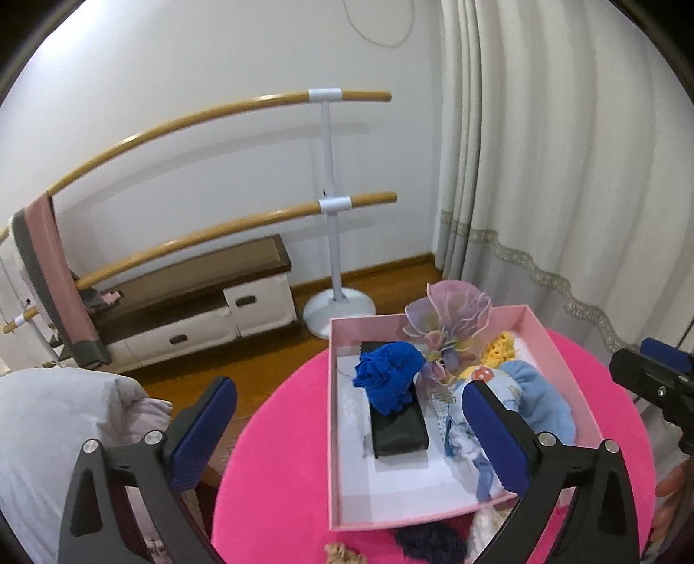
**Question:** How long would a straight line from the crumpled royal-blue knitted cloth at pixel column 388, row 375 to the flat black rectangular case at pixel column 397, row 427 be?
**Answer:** 5.6 cm.

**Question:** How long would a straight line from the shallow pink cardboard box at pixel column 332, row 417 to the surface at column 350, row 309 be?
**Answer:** 126.2 cm.

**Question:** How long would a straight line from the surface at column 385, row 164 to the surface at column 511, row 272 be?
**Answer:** 91.5 cm.

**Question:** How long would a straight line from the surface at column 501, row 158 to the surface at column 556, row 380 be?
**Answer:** 124.9 cm.

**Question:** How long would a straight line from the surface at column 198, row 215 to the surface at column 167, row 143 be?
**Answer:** 41.6 cm.

